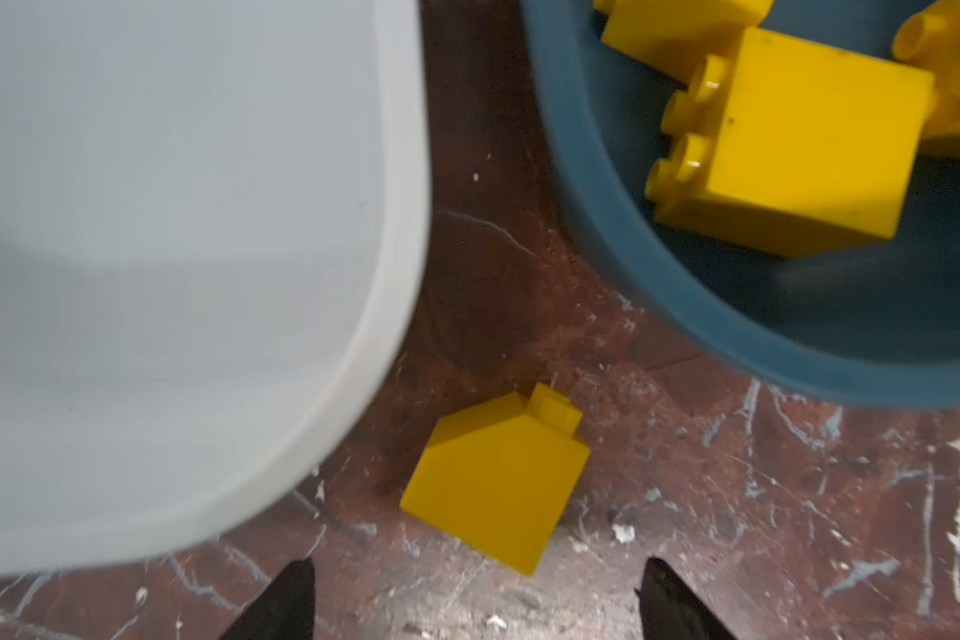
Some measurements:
[request] Is the yellow brick at <791, 123> offset to the left relative to the end effector?
[reply] no
[request] The yellow brick at <791, 123>: which way does the yellow lego at <503, 457> have to move to get there, right or left?
[reply] right
[request] Does forward motion of 2 inches put the gripper's fingertips on the near side of the point level with the yellow brick at <791, 123>?
[reply] no
[request] To reach the yellow brick at <791, 123>, which vertical direction in the picture must the yellow lego at <503, 457> travel?
[reply] up
